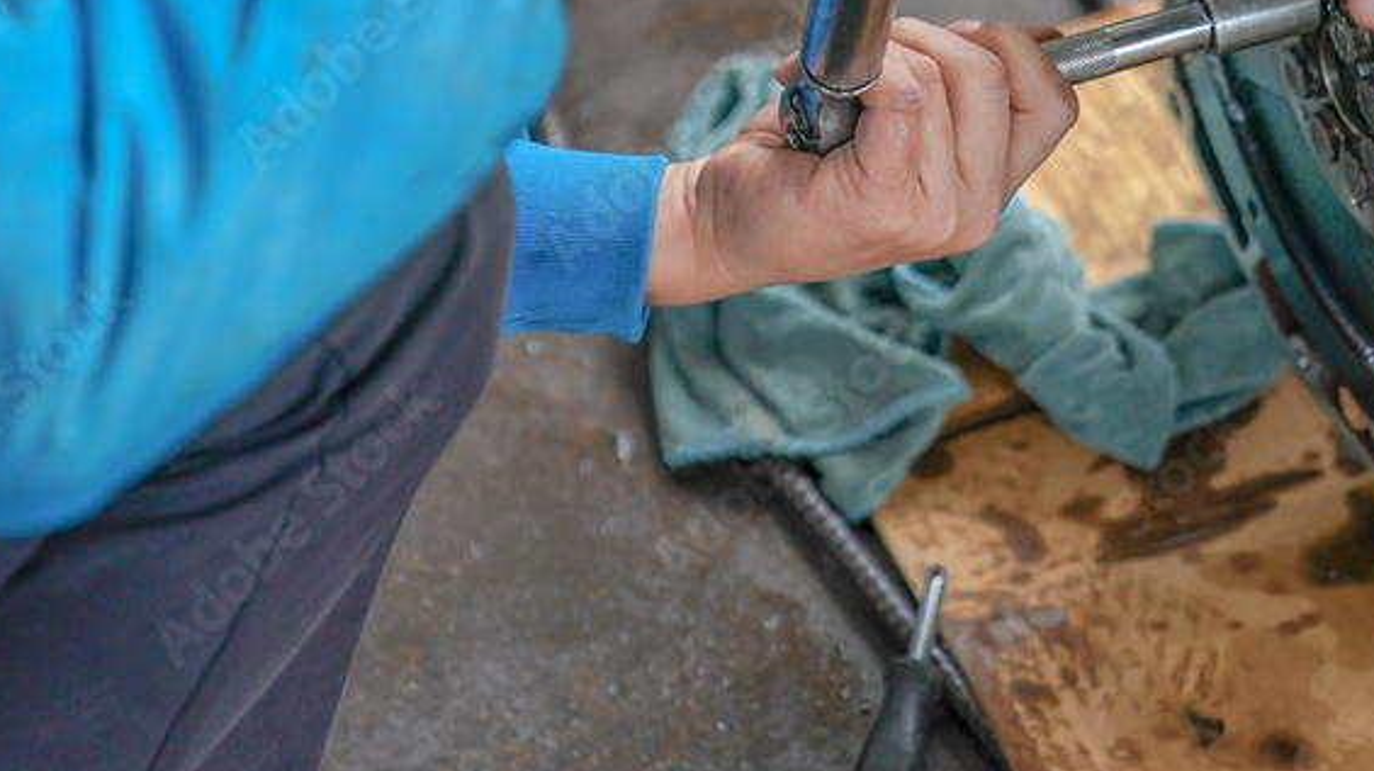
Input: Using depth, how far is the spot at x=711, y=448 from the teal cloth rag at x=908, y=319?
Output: About 0.3 feet, straight-line.
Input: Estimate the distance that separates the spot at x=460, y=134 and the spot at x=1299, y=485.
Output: approx 2.0 feet
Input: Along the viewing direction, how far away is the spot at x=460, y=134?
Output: Around 2.6 feet.
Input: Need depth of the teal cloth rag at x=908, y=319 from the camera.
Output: It's roughly 4.5 feet from the lens.
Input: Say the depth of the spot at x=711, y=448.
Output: Maybe 4.4 feet.
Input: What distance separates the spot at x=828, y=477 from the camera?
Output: Roughly 4.3 feet.
